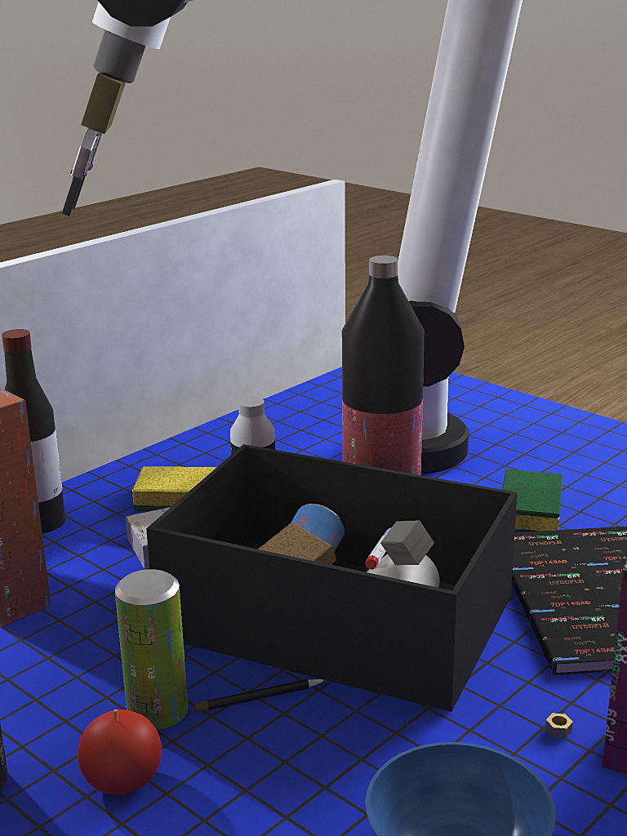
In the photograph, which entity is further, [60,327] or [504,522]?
[60,327]

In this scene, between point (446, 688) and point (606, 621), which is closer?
point (446, 688)

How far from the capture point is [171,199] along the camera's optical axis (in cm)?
640.8

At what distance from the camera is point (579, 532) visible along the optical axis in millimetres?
1268

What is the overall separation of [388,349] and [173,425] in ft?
1.824

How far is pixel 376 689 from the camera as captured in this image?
103.3 centimetres

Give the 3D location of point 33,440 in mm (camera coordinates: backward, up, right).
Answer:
(-1265, -25, -307)

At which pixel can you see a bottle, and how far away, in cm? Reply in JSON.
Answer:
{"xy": [383, 375], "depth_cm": 120.3}

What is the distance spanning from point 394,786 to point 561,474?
0.584 metres

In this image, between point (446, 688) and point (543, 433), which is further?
point (543, 433)

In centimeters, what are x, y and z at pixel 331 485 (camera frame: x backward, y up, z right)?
(-120.7, -7.1, 1.8)

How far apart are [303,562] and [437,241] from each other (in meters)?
0.493

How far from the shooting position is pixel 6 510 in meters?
1.102

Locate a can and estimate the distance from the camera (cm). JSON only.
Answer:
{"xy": [152, 647], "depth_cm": 95.1}

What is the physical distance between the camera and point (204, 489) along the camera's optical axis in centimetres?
115.8

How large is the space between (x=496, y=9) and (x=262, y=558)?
0.650 meters

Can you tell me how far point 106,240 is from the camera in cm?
149.2

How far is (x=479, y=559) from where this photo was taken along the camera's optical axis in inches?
40.13

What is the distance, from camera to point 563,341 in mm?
4208
